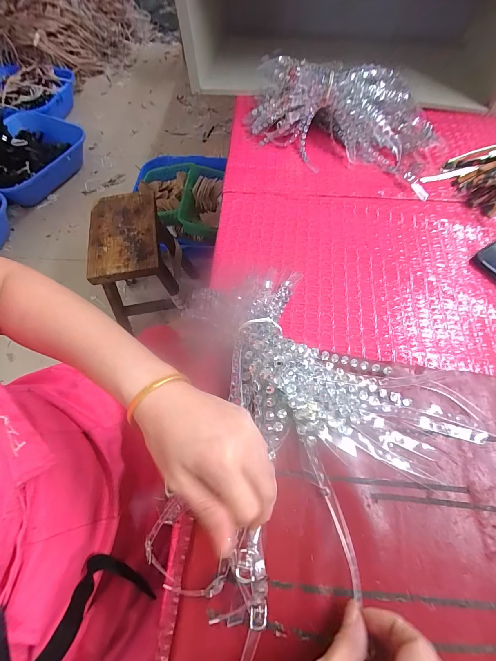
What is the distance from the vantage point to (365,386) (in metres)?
0.264

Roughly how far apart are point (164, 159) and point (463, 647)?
1.792 metres

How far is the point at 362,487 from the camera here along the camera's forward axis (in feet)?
0.785

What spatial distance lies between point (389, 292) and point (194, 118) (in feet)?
7.627

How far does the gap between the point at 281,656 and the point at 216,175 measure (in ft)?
5.024

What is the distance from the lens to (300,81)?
17.19 inches

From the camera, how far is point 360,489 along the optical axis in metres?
0.238

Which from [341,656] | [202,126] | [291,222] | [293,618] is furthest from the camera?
[202,126]

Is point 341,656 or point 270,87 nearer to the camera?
point 341,656

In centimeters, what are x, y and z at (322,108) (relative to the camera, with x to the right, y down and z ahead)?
(12.3, -36.6, 46.7)

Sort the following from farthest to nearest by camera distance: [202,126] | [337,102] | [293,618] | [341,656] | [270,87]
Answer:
[202,126], [270,87], [337,102], [293,618], [341,656]

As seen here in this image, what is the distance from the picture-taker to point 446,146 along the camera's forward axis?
0.484m

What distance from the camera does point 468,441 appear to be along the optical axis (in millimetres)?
255

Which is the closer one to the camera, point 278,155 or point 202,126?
point 278,155

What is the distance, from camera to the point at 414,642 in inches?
6.39

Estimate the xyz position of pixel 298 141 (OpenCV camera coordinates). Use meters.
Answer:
(0.086, -0.320, 0.479)

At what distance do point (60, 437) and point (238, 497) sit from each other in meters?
0.261

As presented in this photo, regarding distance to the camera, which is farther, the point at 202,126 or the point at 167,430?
the point at 202,126

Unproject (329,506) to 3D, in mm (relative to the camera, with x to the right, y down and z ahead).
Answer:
(66, 143, 230)

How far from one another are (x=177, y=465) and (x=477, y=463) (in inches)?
10.09

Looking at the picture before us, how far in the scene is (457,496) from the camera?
0.776 ft

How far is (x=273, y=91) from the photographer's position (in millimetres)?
493

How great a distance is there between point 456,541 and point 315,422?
0.137 m
